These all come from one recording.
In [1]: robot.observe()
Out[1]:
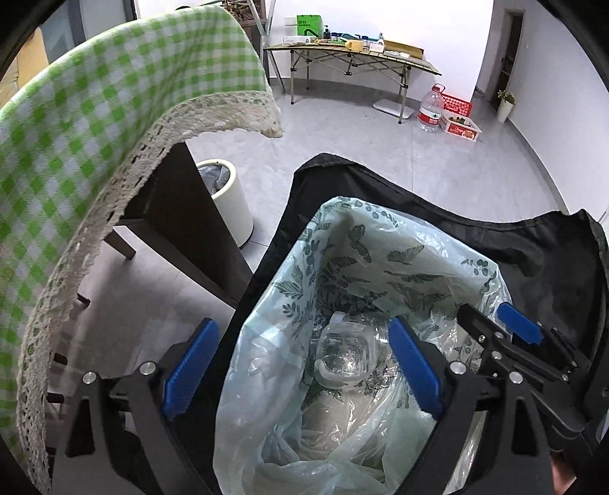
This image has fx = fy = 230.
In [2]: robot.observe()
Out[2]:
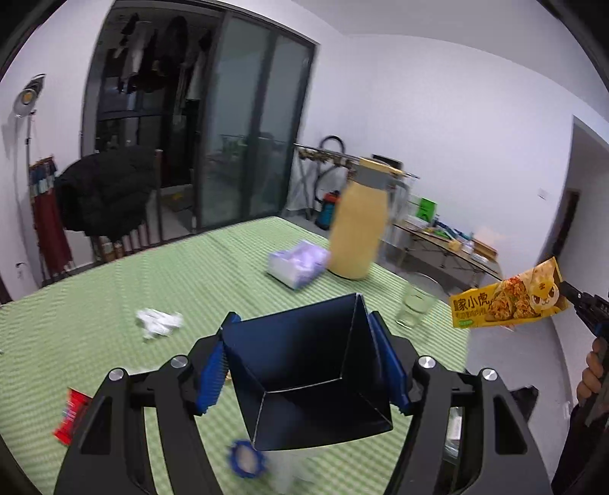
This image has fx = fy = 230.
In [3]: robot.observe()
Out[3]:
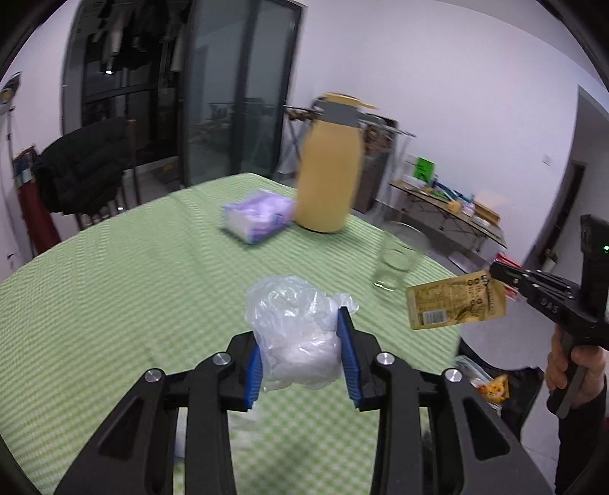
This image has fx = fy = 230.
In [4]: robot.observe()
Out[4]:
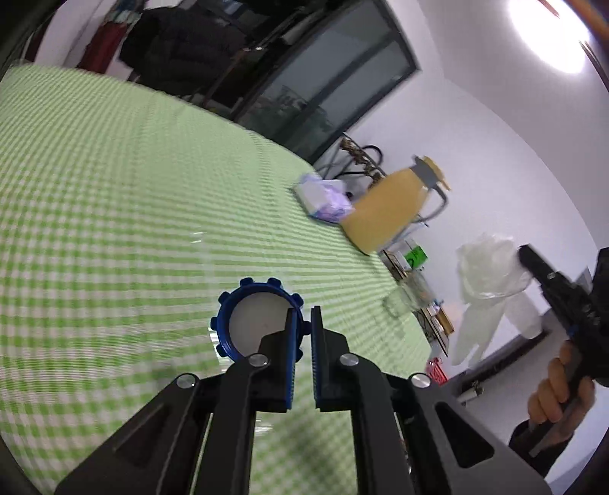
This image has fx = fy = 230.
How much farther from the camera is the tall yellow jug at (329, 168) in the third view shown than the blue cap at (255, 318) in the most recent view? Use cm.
32.0 cm

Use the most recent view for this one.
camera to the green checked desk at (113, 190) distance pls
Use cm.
18.2 cm

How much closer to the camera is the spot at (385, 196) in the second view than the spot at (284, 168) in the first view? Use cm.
55.1 cm

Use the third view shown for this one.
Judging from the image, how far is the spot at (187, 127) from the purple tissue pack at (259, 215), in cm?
182.9 cm

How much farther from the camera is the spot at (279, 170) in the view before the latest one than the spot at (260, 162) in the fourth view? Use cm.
228.2 cm

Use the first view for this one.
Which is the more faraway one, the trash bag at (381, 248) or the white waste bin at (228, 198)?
The white waste bin

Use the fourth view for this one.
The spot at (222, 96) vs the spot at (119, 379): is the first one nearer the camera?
No

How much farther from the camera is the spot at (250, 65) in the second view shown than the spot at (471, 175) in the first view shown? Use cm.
53.2 cm

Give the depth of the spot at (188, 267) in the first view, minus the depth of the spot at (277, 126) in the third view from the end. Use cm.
-200.5 cm

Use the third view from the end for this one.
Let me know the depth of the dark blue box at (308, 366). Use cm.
9.7 cm

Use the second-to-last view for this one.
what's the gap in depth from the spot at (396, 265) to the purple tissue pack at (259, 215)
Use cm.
6.2 cm

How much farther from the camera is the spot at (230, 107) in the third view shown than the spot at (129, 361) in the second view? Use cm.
156.3 cm

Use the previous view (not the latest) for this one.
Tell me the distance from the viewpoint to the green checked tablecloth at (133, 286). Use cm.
32.2 cm

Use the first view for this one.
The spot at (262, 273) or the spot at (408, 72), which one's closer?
The spot at (262, 273)

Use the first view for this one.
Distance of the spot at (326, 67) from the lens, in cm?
148.2 cm

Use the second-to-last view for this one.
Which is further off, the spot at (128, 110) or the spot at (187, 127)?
The spot at (128, 110)

